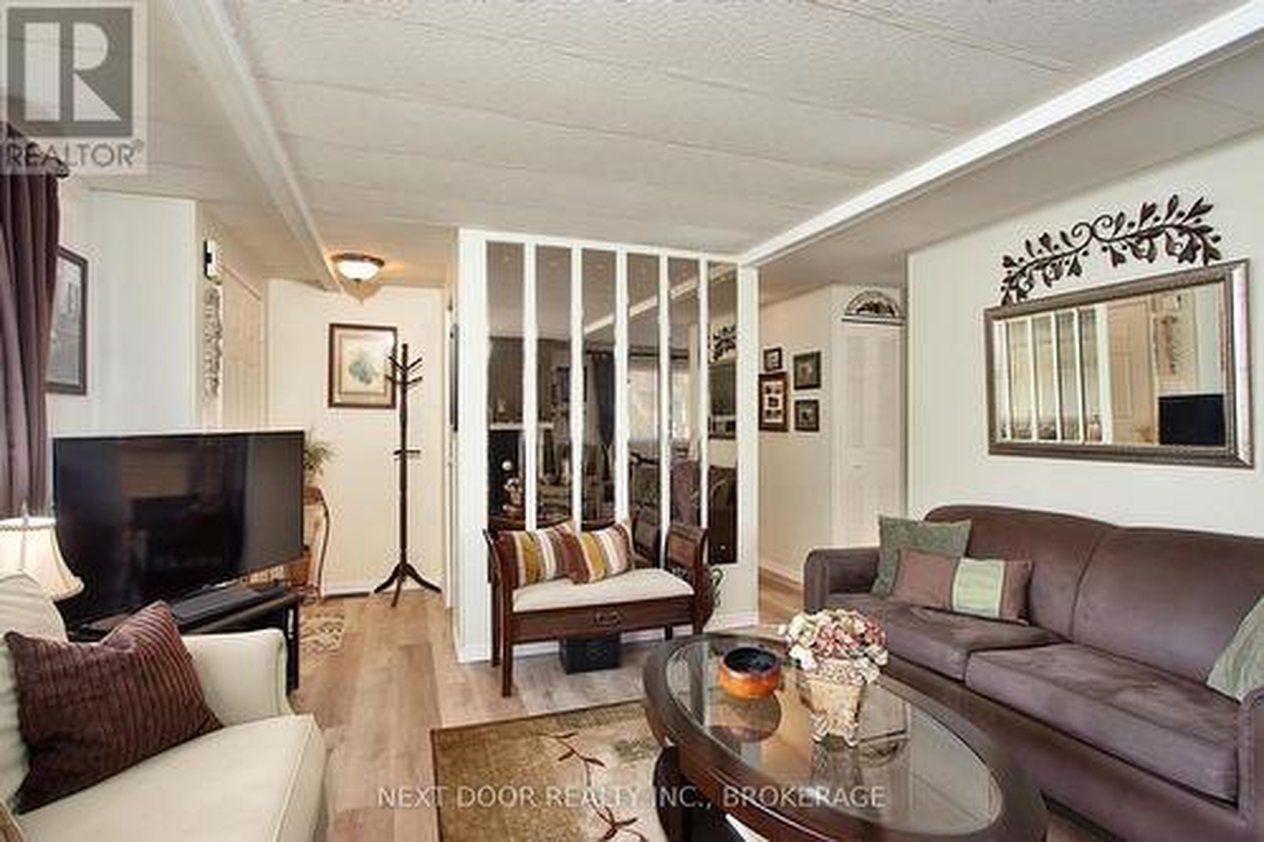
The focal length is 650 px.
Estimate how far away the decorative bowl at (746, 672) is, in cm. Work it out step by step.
Opposite edges: (718, 671), (781, 671)
Actual span ≈ 19.5 cm
Span in pixels = 781 − 718 = 63 px
Depth = focal length × actual span ÷ span in pixels = 650 × 19.5 ÷ 63 = 201.2 cm
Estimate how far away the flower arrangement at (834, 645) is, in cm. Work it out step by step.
Opposite edges: (782, 636), (887, 650)
Actual span ≈ 28.6 cm
Span in pixels = √((887 − 782)² + (650 − 636)²) = 106 px
Depth = focal length × actual span ÷ span in pixels = 650 × 28.6 ÷ 106 = 175.4 cm
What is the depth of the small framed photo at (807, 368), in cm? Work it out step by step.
Opposite edges: (808, 351), (808, 390)
Actual span ≈ 31.1 cm
Span in pixels = 390 − 351 = 39 px
Depth = focal length × actual span ÷ span in pixels = 650 × 31.1 ÷ 39 = 518.3 cm
